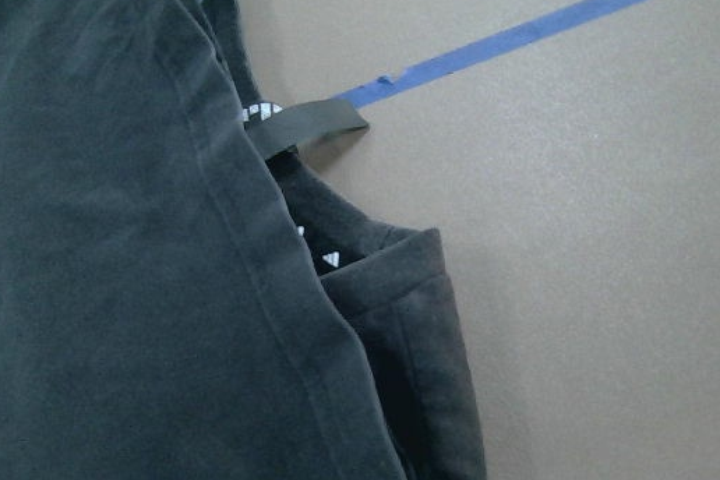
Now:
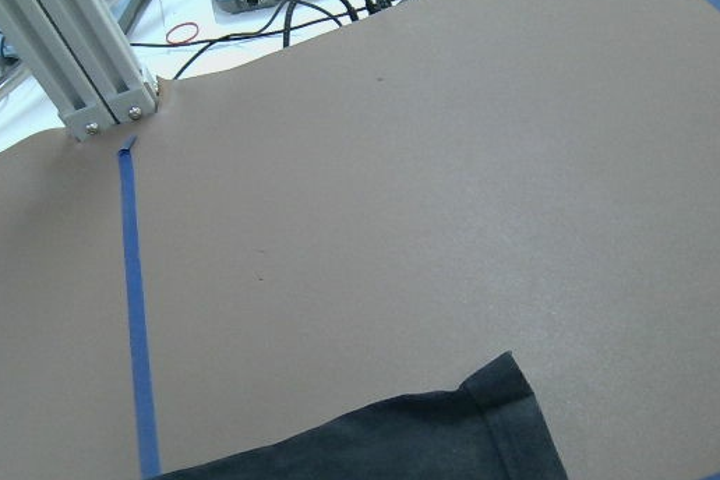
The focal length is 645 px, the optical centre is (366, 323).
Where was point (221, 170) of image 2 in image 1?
out of view
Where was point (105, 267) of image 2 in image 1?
out of view
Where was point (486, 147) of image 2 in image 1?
out of view
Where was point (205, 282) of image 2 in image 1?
out of view
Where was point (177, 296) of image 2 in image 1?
out of view
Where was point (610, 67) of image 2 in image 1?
out of view
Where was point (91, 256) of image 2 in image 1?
out of view
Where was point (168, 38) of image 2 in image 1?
out of view
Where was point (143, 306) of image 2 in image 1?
out of view
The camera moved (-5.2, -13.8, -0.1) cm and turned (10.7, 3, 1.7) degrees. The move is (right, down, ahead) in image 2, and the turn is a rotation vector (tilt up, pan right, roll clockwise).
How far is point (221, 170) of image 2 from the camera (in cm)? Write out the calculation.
Same point in image 1: out of view, so can't triangulate
Estimated depth ≈ 42.3 cm
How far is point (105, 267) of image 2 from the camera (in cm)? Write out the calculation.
Same point in image 1: out of view, so can't triangulate
Estimated depth ≈ 39.6 cm
